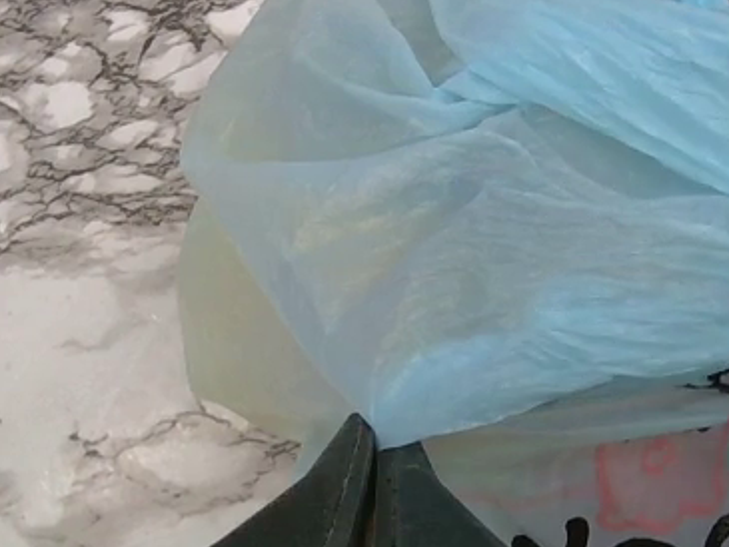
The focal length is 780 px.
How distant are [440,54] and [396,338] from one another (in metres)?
0.063

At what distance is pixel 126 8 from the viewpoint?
0.367m

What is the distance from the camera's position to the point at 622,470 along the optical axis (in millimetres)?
168

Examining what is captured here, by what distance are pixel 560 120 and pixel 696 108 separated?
0.94 inches

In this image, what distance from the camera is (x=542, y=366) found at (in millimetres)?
123

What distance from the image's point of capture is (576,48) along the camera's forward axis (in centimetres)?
14.2

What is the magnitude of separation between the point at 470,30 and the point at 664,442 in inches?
3.78

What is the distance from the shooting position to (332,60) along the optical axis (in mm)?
169

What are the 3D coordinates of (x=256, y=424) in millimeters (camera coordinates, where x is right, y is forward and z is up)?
(-44, 323, -63)

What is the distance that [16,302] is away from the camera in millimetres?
337

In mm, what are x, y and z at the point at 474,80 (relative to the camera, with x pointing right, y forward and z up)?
(21, 150, 36)

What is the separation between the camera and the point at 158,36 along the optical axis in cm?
36.4

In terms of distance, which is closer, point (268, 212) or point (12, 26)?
point (268, 212)

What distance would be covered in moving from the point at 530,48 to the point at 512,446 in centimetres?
7.8

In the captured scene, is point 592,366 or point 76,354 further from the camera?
point 76,354

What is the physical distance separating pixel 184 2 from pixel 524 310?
0.967 feet

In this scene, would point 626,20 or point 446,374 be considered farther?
point 626,20

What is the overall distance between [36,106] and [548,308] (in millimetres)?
299

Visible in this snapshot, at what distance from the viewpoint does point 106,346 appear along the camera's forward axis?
1.094 ft

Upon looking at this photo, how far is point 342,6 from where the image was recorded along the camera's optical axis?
0.580 feet

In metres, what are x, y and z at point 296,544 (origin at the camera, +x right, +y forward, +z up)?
(-0.007, 0.084, -0.030)

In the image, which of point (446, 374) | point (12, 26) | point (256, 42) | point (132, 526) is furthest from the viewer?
point (12, 26)

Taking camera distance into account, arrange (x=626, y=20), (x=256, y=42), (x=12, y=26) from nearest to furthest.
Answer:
1. (x=626, y=20)
2. (x=256, y=42)
3. (x=12, y=26)
